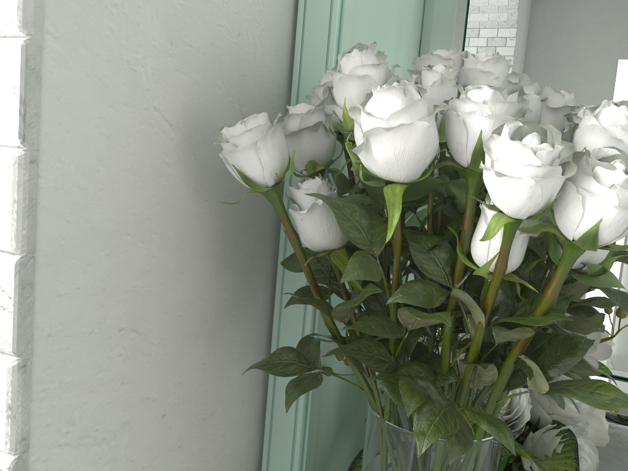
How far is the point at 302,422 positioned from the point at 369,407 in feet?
0.59

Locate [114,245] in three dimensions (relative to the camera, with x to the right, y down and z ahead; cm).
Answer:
(-15, 3, 42)

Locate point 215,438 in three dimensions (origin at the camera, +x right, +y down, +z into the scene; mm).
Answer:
(-108, 247, 595)

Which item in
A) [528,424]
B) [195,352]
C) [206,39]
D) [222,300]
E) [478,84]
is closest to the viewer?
[478,84]

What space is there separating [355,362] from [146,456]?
204mm

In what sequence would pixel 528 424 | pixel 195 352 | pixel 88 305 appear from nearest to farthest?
pixel 88 305
pixel 195 352
pixel 528 424

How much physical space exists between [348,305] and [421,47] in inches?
28.2

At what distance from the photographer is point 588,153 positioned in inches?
13.0

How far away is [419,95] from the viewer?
1.19 ft

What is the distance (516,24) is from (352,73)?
66 centimetres

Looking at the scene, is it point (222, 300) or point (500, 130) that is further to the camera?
point (222, 300)

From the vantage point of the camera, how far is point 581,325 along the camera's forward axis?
0.51m

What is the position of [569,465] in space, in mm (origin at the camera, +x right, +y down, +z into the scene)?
(280, 277, 595)

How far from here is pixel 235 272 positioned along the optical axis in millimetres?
593

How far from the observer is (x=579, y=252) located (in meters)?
0.36

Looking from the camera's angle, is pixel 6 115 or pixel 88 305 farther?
pixel 88 305

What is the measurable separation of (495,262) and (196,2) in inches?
13.0

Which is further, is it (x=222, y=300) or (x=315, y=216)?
(x=222, y=300)

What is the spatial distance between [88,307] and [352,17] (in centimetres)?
45

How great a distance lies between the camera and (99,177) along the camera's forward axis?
39 cm

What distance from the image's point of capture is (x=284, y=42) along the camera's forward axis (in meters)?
0.63

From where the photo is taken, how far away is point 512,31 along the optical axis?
955 mm

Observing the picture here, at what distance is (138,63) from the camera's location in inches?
16.4
